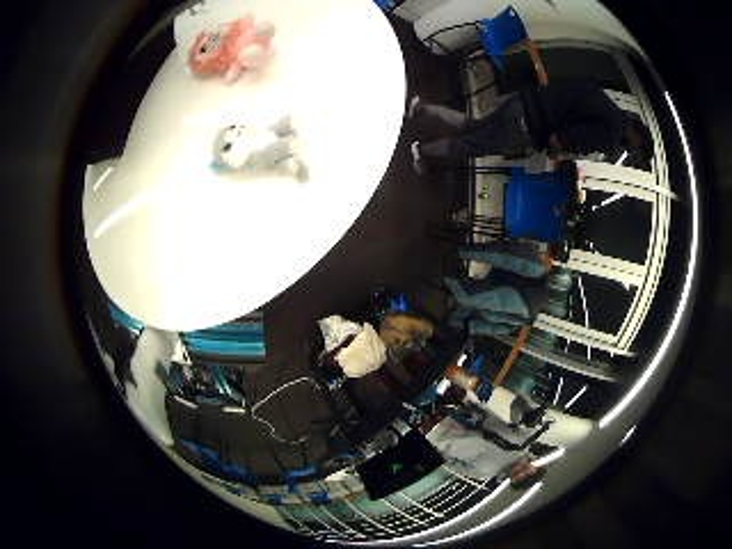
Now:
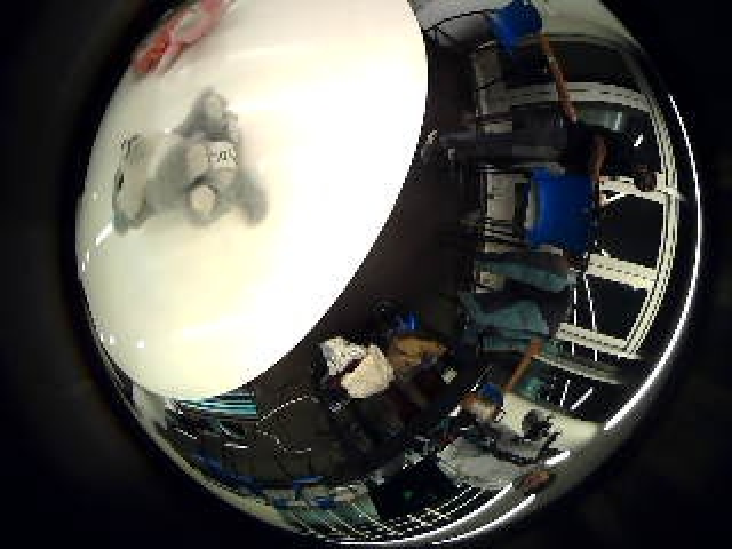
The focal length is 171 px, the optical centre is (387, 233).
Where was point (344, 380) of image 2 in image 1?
[340, 356]
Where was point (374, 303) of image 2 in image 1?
[369, 285]
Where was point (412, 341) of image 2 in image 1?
[402, 319]
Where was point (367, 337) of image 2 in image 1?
[362, 317]
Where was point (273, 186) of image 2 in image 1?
[313, 165]
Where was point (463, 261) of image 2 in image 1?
[452, 254]
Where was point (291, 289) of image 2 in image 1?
[317, 223]
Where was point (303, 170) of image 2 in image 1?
[328, 158]
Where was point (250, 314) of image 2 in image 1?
[289, 236]
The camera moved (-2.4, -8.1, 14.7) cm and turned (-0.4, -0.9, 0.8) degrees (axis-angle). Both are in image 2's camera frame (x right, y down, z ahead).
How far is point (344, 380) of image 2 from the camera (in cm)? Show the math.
Match in image 1: (340, 356)
Lens distortion: too large to triangulate
Depth ≈ 73.9 cm
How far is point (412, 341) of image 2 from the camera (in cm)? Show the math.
Match in image 1: (402, 319)
Lens distortion: too large to triangulate
Depth ≈ 82.9 cm
